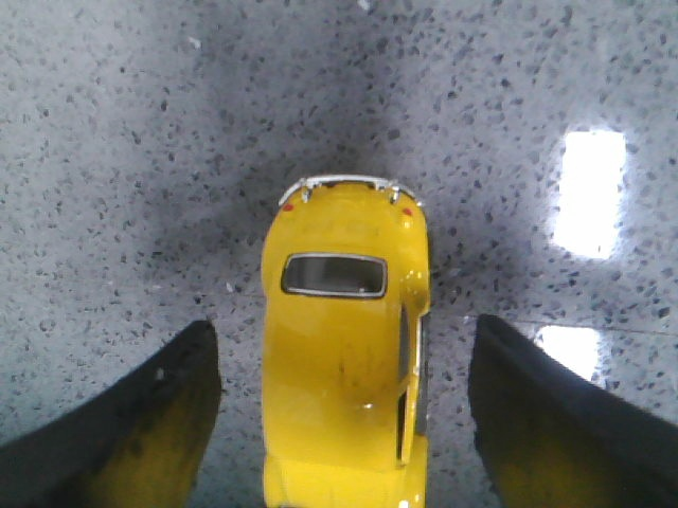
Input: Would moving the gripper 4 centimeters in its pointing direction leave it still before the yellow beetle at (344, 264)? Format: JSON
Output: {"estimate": false}
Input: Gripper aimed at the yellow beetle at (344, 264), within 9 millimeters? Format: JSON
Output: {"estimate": false}
